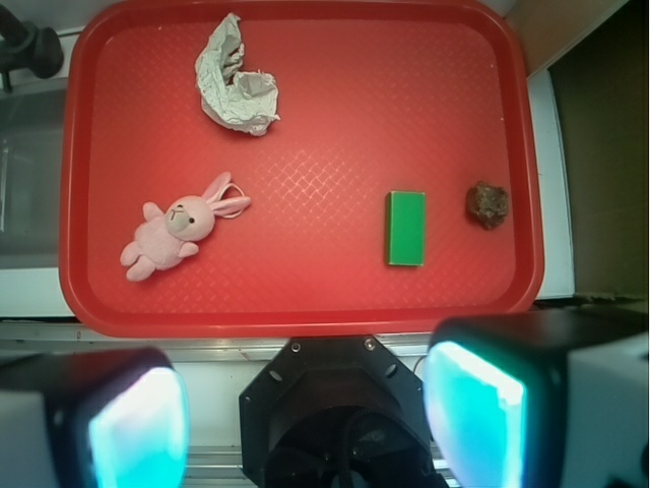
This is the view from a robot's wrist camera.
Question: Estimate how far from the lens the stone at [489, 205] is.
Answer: 278 millimeters

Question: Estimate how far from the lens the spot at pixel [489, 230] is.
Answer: 297 millimeters

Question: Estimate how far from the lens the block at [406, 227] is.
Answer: 280 millimeters

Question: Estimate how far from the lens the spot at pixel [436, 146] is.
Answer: 300 millimeters

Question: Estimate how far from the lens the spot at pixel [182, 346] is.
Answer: 281 millimeters

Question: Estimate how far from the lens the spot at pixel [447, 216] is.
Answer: 296 millimeters

